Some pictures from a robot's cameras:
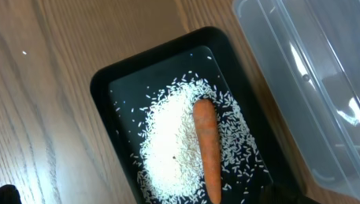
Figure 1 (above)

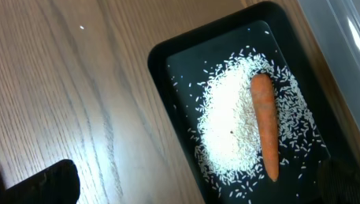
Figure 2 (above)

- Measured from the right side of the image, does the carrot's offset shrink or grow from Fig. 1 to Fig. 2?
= shrink
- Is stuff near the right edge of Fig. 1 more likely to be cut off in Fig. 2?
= yes
